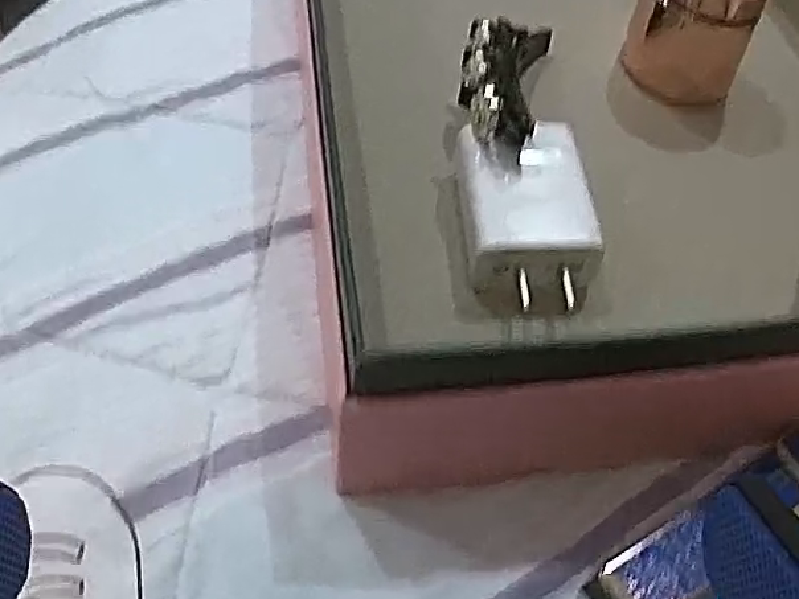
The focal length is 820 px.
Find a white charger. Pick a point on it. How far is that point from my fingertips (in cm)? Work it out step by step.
Where the fingertips would meet: at (358, 461), depth ≈ 13.1 cm
White charger: at (528, 217), depth ≈ 22.7 cm
Forward = object depth - fingertip depth = 22.7 - 13.1 = 9.6 cm
Right of the fingertips ≈ 4.8 cm
Down from the fingertips ≈ -4.4 cm
Straight-line distance = sqrt(forward^2 + right^2 + down^2) = sqrt(9.6^2 + 4.8^2 + (-4.4)^2) = 11.6 cm
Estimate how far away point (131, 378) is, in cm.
21.3
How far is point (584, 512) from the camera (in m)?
0.20
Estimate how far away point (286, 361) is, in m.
0.22
